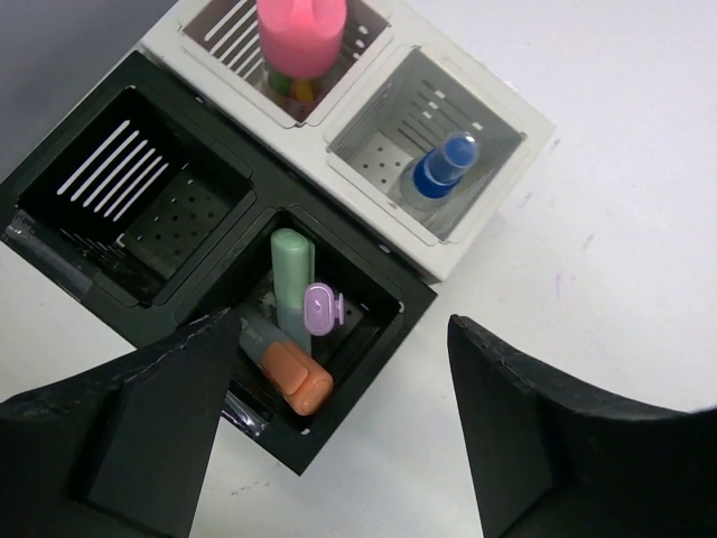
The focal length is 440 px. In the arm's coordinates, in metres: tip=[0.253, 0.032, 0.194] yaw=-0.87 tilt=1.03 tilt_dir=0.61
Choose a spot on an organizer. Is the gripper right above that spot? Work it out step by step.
Organizer: at (449, 251)
Where the gripper would land: (327, 325)
Gap right in the image ≈ 0.059 m
Gap up in the image ≈ 0.036 m
Image right, in the arm's axes = (cos(yaw), sin(yaw)) = (cos(-0.87), sin(-0.87)) = (0.645, -0.764)
Image up, in the arm's axes = (-sin(yaw), cos(yaw)) = (0.764, 0.645)
Move = gap right * image right + gap up * image up = 0.059 * (0.645, -0.764) + 0.036 * (0.764, 0.645) = (0.066, -0.022) m
Target = tip + move = (0.253, 0.032) + (0.066, -0.022) = (0.319, 0.010) m
Length of the move = sqrt(0.066^2 + (-0.022)^2) = 0.070 m
Lined up (within 0.02 m)? 0.070 >= 0.02, so no
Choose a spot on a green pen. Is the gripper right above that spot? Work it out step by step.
Green pen: at (290, 275)
Where the gripper would land: (327, 325)
Gap right in the image ≈ -0.018 m
Gap up in the image ≈ 0.025 m
Image right, in the arm's axes = (cos(yaw), sin(yaw)) = (cos(-0.87), sin(-0.87)) = (0.645, -0.764)
Image up, in the arm's axes = (-sin(yaw), cos(yaw)) = (0.764, 0.645)
Move = gap right * image right + gap up * image up = -0.018 * (0.645, -0.764) + 0.025 * (0.764, 0.645) = (0.007, 0.030) m
Target = tip + move = (0.253, 0.032) + (0.007, 0.030) = (0.260, 0.062) m
Length of the move = sqrt(0.007^2 + 0.030^2) = 0.031 m
Lined up (within 0.02 m)? 0.031 >= 0.02, so no
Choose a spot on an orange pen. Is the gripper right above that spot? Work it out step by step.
Orange pen: at (297, 376)
Where the gripper would land: (327, 325)
Gap right in the image ≈ -0.014 m
Gap up in the image ≈ -0.024 m
Image right, in the arm's axes = (cos(yaw), sin(yaw)) = (cos(-0.87), sin(-0.87)) = (0.645, -0.764)
Image up, in the arm's axes = (-sin(yaw), cos(yaw)) = (0.764, 0.645)
Move = gap right * image right + gap up * image up = -0.014 * (0.645, -0.764) + (-0.024) * (0.764, 0.645) = (-0.027, -0.005) m
Target = tip + move = (0.253, 0.032) + (-0.027, -0.005) = (0.226, 0.027) m
Length of the move = sqrt((-0.027)^2 + (-0.005)^2) = 0.027 m
Lined up (within 0.02 m)? 0.027 >= 0.02, so no
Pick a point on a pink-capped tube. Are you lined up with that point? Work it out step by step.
Pink-capped tube: at (300, 34)
Where the gripper would land: (327, 325)
Gap right in the image ≈ -0.017 m
Gap up in the image ≈ 0.132 m
Image right, in the arm's axes = (cos(yaw), sin(yaw)) = (cos(-0.87), sin(-0.87)) = (0.645, -0.764)
Image up, in the arm's axes = (-sin(yaw), cos(yaw)) = (0.764, 0.645)
Move = gap right * image right + gap up * image up = -0.017 * (0.645, -0.764) + 0.132 * (0.764, 0.645) = (0.090, 0.098) m
Target = tip + move = (0.253, 0.032) + (0.090, 0.098) = (0.343, 0.130) m
Length of the move = sqrt(0.090^2 + 0.098^2) = 0.133 m
Lined up (within 0.02 m)? 0.133 >= 0.02, so no
